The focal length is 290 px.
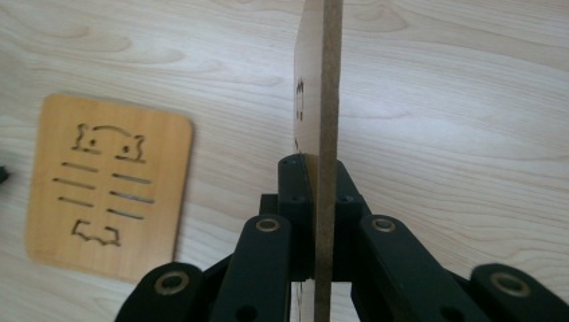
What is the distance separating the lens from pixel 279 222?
0.076 meters

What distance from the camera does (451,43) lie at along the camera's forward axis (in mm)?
207

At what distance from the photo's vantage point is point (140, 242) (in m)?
0.238

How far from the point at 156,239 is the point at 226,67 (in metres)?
0.149

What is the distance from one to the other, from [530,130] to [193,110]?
0.248 metres

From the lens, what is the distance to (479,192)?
8.11 inches

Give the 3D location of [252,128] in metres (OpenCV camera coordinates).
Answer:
(-0.024, -0.026, 0.230)

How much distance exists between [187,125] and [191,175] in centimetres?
4.0

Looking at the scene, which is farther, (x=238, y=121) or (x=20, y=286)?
(x=20, y=286)

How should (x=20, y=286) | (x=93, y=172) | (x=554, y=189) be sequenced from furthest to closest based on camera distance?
1. (x=20, y=286)
2. (x=93, y=172)
3. (x=554, y=189)

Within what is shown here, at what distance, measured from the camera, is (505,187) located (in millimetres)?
204

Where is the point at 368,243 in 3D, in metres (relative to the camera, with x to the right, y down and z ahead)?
(0.020, 0.020, 0.069)

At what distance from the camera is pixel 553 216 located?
20.0 cm

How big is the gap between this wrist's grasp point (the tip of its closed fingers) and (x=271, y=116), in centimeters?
12.3

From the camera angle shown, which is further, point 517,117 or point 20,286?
point 20,286

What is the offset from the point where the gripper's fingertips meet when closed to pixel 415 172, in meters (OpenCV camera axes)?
(0.087, 0.002, 0.100)

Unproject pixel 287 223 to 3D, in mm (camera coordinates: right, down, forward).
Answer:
(1, 16, 75)

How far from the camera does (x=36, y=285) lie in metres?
0.261

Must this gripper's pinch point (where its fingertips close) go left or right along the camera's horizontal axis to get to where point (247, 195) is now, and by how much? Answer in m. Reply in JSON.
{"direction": "left", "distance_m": 0.037}

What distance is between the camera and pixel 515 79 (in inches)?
7.94

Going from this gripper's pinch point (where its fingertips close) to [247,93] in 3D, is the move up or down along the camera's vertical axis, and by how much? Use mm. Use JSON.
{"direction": "up", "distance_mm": 60}

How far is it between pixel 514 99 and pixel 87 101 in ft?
1.075

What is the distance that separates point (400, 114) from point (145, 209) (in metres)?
0.212

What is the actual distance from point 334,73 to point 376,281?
0.155 feet

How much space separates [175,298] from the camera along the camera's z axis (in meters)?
0.053

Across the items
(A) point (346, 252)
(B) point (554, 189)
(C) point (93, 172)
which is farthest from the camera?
(C) point (93, 172)

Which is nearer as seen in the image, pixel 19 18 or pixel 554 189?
pixel 554 189
